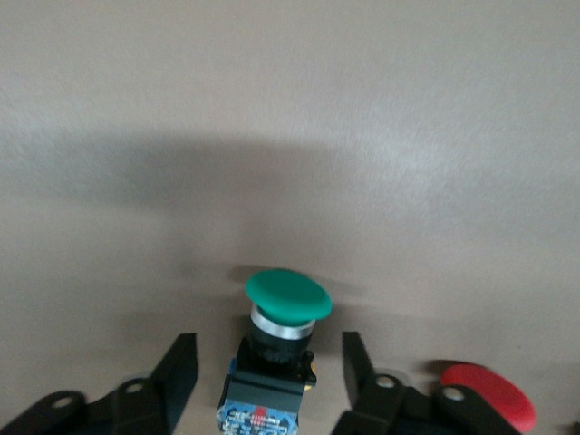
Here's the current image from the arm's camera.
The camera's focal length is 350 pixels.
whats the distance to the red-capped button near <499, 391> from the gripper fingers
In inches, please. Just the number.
4.3
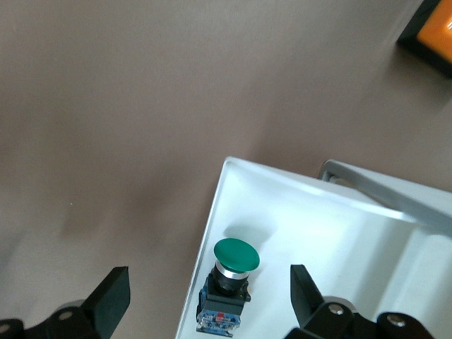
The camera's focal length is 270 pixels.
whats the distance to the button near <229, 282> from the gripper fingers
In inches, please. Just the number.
2.6
